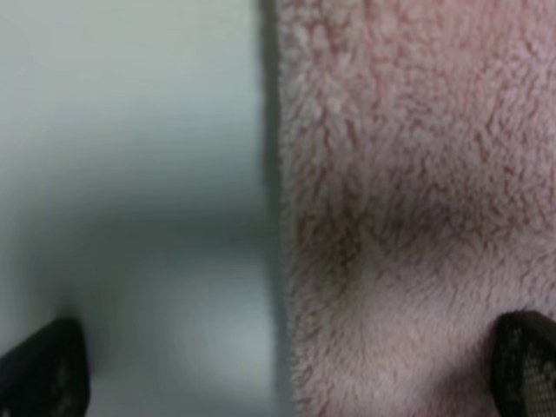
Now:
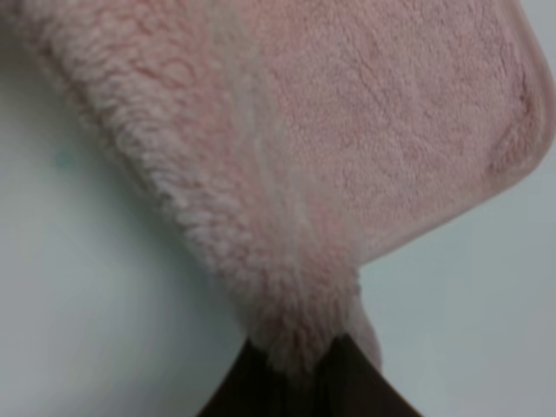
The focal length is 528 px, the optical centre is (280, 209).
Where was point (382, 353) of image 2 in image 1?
out of view
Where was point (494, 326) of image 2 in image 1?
out of view
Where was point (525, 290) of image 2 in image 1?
out of view
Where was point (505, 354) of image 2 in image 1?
out of view
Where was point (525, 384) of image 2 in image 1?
out of view
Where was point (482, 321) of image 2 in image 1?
out of view
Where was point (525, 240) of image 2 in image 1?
out of view
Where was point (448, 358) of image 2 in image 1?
out of view
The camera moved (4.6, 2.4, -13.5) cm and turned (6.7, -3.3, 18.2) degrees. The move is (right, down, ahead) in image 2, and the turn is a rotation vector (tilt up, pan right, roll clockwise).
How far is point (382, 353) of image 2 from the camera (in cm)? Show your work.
Same point in image 1: out of view, so can't triangulate
Estimated depth ~ 29.2 cm
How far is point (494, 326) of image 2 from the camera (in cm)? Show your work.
Same point in image 1: out of view, so can't triangulate
Estimated depth ~ 29.7 cm
